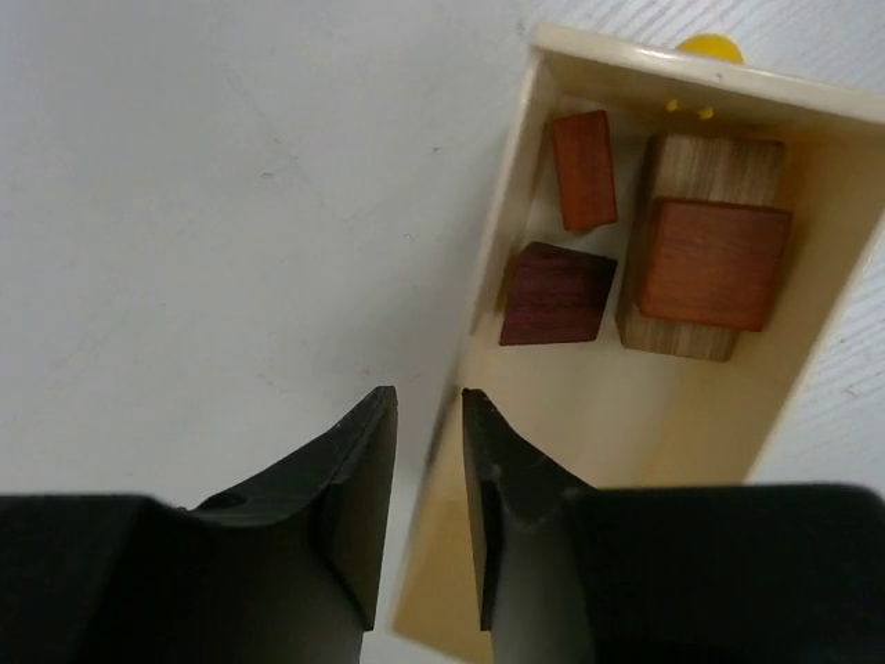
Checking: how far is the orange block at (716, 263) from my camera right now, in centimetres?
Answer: The camera is 12.6cm from the orange block at (716, 263).
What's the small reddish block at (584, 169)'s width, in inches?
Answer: 0.6in or so.
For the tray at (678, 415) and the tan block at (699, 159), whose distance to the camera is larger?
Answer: the tray
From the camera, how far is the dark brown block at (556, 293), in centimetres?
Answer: It's roughly 16.1cm from the lens.
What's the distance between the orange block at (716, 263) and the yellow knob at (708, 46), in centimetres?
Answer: Best guess: 6.7cm.
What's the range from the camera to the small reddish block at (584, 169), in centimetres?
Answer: That's 14.3cm.
